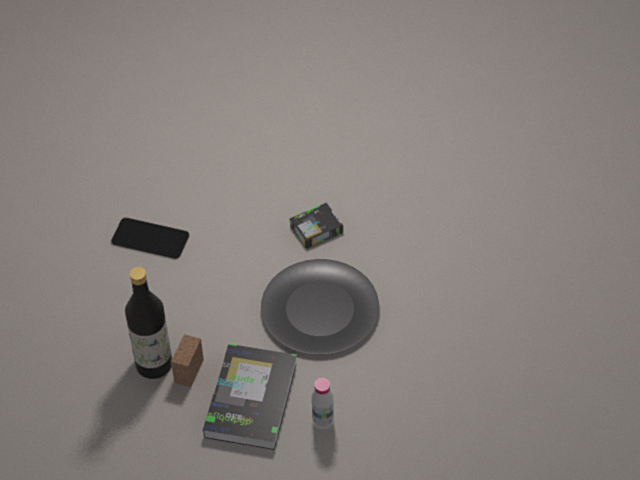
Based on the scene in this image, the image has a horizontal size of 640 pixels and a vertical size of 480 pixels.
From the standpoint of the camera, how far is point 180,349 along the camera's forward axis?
2.83 m

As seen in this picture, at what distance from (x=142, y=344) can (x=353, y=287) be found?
485mm

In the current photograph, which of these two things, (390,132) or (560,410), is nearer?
(560,410)

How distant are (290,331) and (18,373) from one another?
0.56 metres

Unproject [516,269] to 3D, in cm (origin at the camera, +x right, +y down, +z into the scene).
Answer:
(42.1, 6.3, 304.5)

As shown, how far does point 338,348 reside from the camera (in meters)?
2.90

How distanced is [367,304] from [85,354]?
1.942 ft

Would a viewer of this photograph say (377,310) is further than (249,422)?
Yes

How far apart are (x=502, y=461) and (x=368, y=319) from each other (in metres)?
0.42

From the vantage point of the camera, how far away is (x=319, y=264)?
9.986 feet

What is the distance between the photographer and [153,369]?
2.85 metres

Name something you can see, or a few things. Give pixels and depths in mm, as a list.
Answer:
- box [316,225]: 3091 mm
- phone [150,238]: 3101 mm

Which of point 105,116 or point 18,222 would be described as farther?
point 105,116

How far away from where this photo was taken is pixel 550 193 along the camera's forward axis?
3.18 meters

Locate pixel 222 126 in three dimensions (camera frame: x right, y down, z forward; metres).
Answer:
(-0.228, -0.265, 3.322)

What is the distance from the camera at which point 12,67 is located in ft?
11.33

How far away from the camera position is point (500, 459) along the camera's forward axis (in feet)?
9.03

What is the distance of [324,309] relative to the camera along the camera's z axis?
2.98 meters
